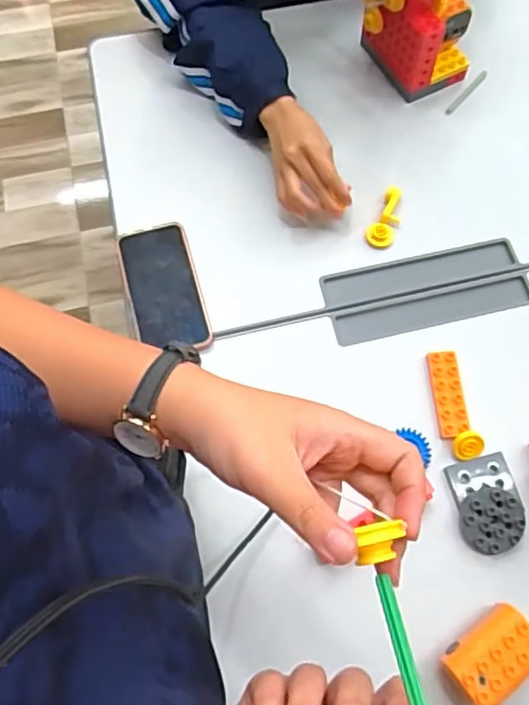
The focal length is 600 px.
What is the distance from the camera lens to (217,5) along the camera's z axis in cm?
73.6

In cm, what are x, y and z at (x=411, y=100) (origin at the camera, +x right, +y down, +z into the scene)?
(19.5, -33.3, 76.1)

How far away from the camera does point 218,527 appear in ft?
1.998

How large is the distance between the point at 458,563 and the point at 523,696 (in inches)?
4.79

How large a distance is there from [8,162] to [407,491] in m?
1.508

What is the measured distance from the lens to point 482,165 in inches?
29.77

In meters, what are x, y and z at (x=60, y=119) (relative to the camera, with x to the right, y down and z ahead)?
(-0.521, -0.598, 1.529)

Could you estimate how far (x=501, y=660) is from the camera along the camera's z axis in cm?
51.3

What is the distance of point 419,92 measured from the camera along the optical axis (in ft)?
2.460

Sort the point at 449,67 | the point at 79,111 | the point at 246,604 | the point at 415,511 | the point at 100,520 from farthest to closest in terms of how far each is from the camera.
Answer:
the point at 79,111 → the point at 449,67 → the point at 246,604 → the point at 100,520 → the point at 415,511

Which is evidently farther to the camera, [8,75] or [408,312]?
[8,75]

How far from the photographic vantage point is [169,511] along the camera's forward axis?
43.9 centimetres

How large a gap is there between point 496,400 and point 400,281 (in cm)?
17.2

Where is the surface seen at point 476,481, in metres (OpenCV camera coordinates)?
(0.217, 0.132, 0.607)

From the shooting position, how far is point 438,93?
2.484 ft

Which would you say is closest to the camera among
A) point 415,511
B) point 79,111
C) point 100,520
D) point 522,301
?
point 415,511

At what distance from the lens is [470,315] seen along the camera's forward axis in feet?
2.195

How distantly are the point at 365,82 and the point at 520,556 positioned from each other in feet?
1.998

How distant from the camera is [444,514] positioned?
1.999 feet

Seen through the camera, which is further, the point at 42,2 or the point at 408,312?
the point at 42,2

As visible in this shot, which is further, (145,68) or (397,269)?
(145,68)

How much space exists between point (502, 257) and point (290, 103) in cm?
31.0

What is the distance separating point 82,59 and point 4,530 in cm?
161.3
